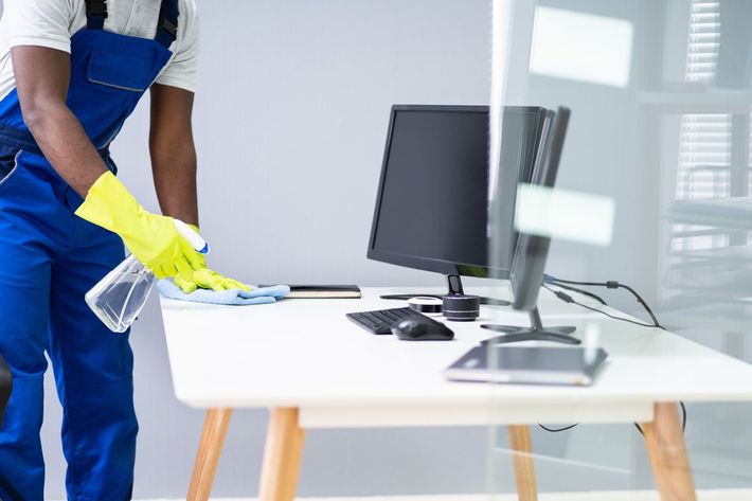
> how long is the monitor stand @ column 451, row 290 actually, not in the image
0.29 metres
> Depth estimate for the blue cleaning cloth, please.
2.87 metres
> Hey, which is nearer the camera, the monitor stand @ column 451, row 290 or the computer monitor @ column 536, row 255?
the computer monitor
> Please tell me the depth of the yellow rubber glove @ column 139, row 228 as seen from the camera.
2.76 metres
